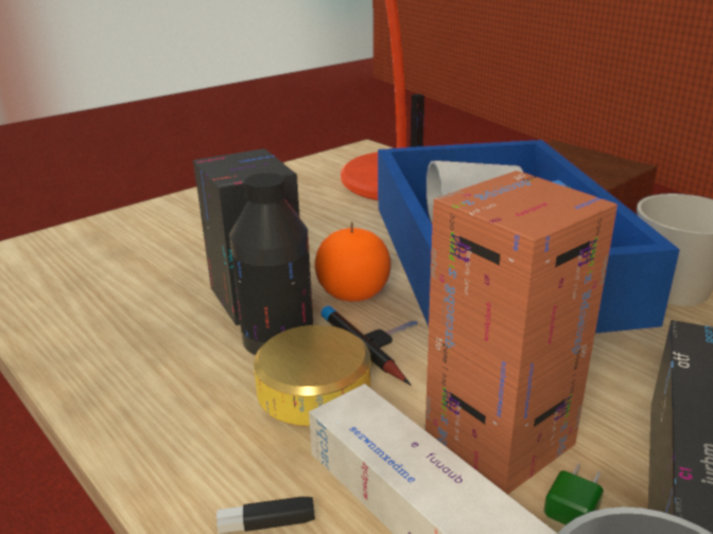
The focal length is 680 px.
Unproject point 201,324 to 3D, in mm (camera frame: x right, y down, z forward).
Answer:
(-136, 51, 597)

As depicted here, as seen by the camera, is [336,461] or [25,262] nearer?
[336,461]

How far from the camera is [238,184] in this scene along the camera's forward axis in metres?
0.538

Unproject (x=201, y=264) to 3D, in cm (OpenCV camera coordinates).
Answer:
(-15.9, -0.3, 69.8)

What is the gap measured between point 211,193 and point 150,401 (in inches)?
6.75

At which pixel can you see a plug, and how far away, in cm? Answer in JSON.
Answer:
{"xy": [266, 515], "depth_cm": 39.3}

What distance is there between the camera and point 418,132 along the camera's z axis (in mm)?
2810

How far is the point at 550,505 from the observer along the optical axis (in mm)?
393

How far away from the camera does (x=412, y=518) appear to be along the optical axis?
368 millimetres

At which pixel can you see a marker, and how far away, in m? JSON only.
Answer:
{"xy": [376, 351], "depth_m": 0.534}

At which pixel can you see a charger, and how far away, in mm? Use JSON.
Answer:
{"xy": [572, 496], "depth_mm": 388}

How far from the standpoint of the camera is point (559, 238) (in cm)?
34.5

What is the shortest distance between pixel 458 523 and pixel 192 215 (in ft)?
1.827

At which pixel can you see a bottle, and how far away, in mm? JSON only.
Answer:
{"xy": [270, 263], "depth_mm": 509}

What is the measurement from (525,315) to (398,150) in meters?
0.455

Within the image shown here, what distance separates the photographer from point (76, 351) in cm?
56.5

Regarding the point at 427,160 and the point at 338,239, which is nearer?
the point at 338,239

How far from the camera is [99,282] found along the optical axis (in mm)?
669

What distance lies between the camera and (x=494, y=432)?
402 millimetres

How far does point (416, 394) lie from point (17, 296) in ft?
1.303
